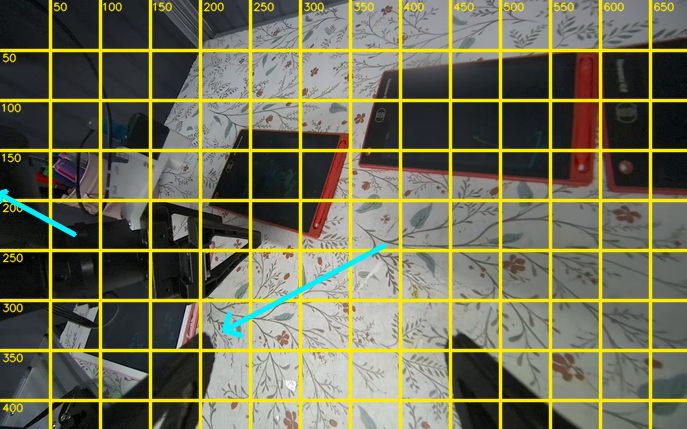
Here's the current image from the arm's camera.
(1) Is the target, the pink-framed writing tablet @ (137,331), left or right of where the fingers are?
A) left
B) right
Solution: A
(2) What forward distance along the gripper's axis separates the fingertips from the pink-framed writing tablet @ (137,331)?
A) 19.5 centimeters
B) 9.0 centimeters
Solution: A
